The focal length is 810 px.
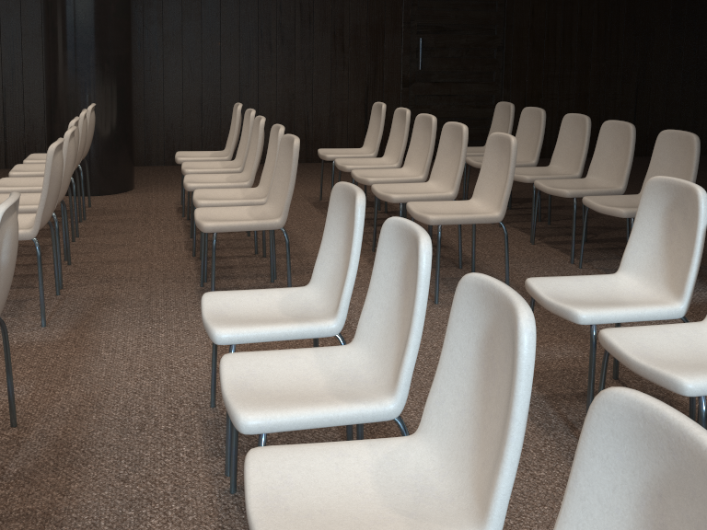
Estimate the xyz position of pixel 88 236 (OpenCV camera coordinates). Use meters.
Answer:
(-1.91, -0.20, 5.76)

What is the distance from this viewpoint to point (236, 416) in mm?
2096

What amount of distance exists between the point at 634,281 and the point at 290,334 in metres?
1.46

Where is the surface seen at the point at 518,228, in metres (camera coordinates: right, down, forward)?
(1.27, -0.29, 6.31)

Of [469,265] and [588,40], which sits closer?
[469,265]

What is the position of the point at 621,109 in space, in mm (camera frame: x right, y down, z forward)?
(3402, -1979, 10247)

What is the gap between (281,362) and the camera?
2.43 meters

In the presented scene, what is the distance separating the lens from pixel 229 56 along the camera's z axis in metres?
8.85

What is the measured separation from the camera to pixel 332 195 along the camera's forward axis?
3.00 meters

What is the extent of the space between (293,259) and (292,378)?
295 cm

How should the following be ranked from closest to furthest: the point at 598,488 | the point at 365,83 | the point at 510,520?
1. the point at 598,488
2. the point at 510,520
3. the point at 365,83

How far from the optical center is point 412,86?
31.2 feet

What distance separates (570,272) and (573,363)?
4.96ft

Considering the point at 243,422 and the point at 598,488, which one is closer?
the point at 598,488

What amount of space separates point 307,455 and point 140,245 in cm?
393

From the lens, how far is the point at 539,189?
556 cm

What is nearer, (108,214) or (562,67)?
(108,214)

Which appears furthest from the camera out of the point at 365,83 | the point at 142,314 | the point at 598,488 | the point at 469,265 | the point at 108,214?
the point at 365,83

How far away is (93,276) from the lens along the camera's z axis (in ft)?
15.8

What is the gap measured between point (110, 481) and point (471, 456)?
4.49 feet

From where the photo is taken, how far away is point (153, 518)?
8.17ft

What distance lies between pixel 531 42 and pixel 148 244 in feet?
19.9

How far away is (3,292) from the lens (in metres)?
2.54
